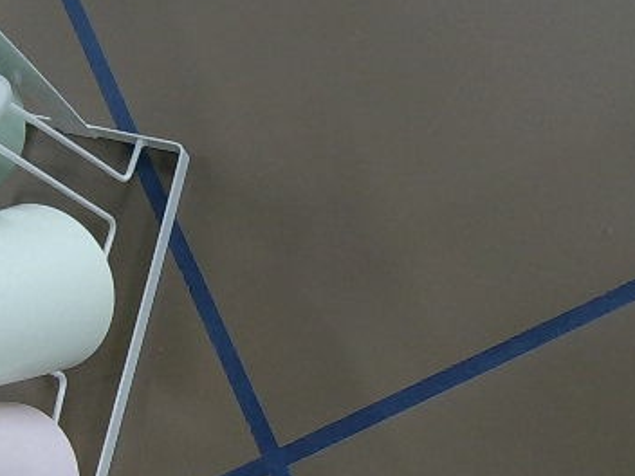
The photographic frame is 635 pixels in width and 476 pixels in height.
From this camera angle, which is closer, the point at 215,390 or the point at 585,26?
the point at 215,390

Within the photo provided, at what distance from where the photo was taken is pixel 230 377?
436mm

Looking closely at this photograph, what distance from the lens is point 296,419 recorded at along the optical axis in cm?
42.7

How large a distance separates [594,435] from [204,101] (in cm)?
27.3

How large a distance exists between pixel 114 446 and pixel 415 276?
0.181 meters

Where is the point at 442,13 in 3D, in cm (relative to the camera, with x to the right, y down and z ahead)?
(6.9, -12.4, 47.5)

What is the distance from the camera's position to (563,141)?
1.479 feet

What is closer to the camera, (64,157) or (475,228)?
(475,228)

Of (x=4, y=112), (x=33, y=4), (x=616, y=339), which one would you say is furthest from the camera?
(x=33, y=4)

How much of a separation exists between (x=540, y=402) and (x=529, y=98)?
0.163m

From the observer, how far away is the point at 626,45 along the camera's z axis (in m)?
0.461

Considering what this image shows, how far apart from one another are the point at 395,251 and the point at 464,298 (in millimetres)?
43

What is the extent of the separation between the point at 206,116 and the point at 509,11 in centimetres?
17.7

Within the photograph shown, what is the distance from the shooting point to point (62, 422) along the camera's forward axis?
43.7cm

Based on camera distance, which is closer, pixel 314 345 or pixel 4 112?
pixel 4 112

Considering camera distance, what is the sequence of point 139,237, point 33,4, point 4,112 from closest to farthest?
1. point 4,112
2. point 139,237
3. point 33,4

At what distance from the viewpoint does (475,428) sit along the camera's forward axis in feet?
1.371

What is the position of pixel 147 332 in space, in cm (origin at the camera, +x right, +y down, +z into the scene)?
(-9.1, 5.1, 44.6)

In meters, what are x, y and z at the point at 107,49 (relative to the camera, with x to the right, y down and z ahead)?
(-0.121, -0.108, 0.489)

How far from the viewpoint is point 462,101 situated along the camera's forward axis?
46.1 cm

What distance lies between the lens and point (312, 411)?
0.427m

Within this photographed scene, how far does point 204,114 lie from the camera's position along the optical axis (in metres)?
0.474

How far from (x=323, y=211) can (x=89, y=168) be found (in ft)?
0.440
